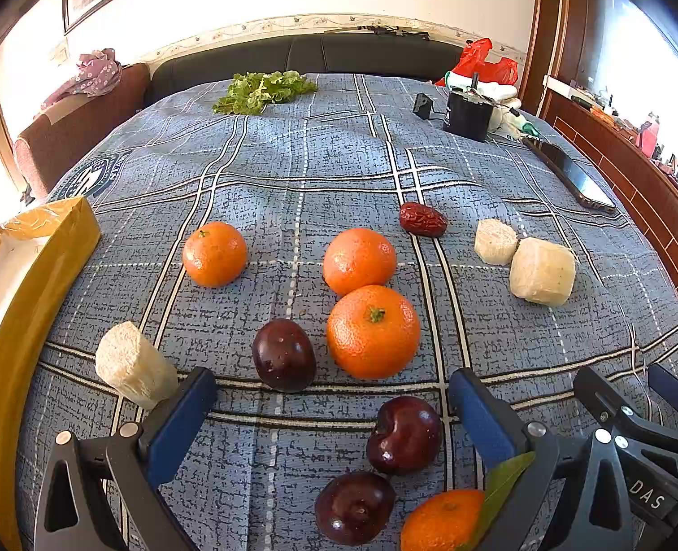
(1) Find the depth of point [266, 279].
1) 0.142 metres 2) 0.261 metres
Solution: 1
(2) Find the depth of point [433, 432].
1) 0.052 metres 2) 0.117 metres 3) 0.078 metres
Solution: 3
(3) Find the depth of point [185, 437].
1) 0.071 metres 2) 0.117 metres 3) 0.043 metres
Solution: 1
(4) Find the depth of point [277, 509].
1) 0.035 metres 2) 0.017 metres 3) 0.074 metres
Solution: 3
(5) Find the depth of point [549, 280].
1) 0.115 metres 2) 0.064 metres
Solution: 1
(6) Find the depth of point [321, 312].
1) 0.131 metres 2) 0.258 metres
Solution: 1
